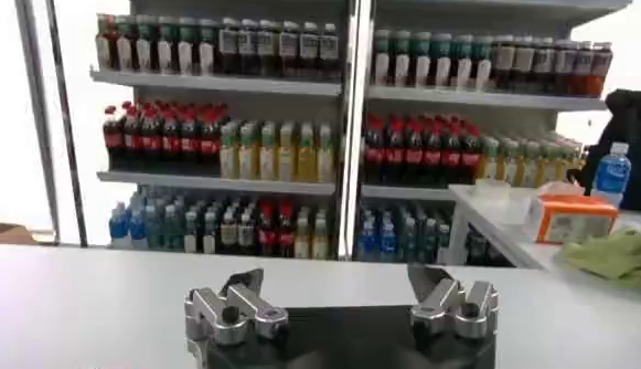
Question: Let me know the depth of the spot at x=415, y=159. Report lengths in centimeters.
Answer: 135.9 centimeters

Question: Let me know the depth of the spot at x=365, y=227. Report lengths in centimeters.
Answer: 140.4 centimeters

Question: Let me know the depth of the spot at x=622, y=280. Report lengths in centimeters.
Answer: 60.6 centimeters

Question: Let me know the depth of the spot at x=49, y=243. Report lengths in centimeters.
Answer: 212.6 centimeters

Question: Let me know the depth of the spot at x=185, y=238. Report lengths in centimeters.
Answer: 142.9 centimeters

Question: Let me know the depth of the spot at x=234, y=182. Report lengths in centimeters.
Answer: 135.4 centimeters

